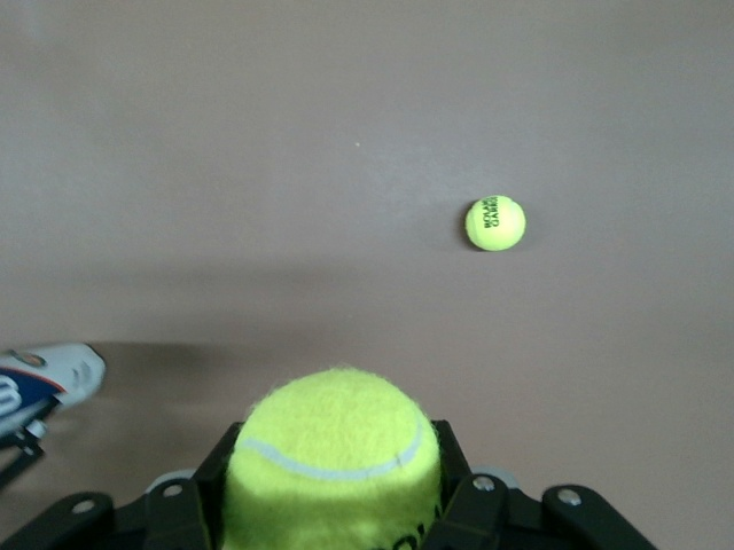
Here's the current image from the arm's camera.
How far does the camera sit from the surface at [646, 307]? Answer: Its depth is about 59.1 cm.
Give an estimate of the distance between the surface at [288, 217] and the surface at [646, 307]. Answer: Straight line: 48.9 cm.
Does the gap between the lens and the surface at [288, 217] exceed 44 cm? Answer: Yep
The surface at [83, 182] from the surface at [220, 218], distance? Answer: Straight line: 17.6 cm.
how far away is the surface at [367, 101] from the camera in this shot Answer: About 54.8 cm.
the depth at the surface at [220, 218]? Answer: 56.0 cm.
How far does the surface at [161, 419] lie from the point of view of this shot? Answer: 59.1 cm from the camera.
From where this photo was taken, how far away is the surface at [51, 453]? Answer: Close to 59.3 cm.
